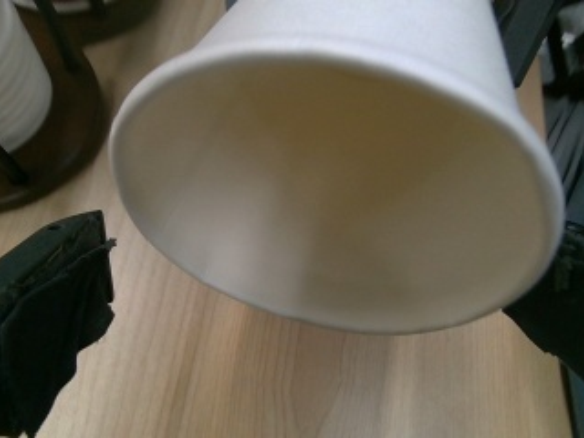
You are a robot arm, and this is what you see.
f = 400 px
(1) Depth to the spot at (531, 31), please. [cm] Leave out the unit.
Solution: 10.1
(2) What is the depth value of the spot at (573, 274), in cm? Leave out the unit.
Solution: 7.1
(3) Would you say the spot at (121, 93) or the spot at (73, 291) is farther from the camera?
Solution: spot at (121, 93)
